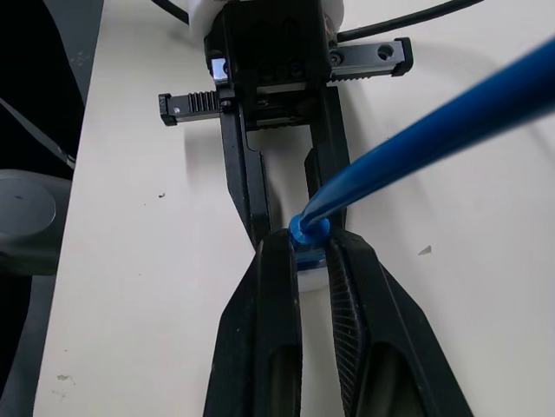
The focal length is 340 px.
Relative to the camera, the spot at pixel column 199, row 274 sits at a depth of 14.9 centimetres.
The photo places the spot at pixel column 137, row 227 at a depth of 16.0 centimetres.
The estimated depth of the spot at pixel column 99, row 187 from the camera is 16.9 centimetres.
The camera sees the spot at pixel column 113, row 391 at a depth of 13.4 centimetres.
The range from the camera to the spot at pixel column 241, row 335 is 6.2 centimetres.
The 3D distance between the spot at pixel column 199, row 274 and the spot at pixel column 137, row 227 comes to 3.8 centimetres.
